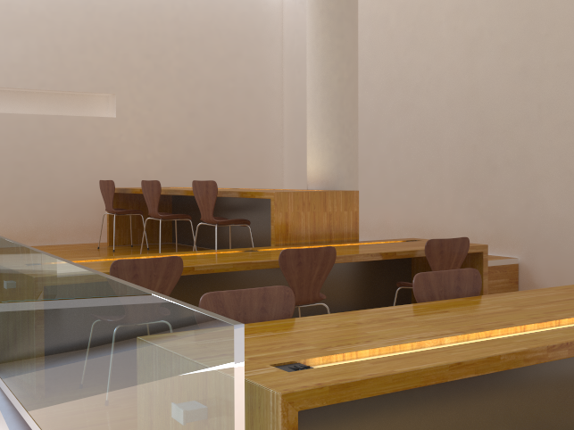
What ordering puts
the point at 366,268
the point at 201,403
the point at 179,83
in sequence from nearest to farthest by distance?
the point at 201,403, the point at 366,268, the point at 179,83

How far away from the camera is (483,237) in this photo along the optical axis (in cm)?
730

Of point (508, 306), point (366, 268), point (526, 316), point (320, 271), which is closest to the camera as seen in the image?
point (526, 316)

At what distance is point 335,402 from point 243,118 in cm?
793

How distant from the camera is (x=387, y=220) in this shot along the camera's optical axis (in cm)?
837

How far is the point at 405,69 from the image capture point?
318 inches

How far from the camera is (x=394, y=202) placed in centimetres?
828

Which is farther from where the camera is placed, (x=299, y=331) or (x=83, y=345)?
(x=83, y=345)

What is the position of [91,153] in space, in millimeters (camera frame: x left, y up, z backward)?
(2131, 666, -8549)

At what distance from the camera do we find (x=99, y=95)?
8.79 m

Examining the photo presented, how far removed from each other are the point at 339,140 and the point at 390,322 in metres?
3.87

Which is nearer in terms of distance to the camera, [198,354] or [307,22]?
[198,354]

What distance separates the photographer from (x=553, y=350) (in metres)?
2.31

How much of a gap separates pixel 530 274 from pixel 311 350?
5.07m

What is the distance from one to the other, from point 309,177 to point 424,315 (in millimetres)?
3822

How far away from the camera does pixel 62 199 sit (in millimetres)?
8380

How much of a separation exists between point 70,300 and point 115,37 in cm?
625

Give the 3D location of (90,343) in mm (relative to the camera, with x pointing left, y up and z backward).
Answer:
(672, -441, -2697)

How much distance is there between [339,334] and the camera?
2.45m

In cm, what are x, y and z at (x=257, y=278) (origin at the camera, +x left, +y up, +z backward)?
(20, -44, -542)

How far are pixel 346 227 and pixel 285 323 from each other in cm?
333

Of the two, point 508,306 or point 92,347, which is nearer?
point 92,347

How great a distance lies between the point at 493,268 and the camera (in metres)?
6.79
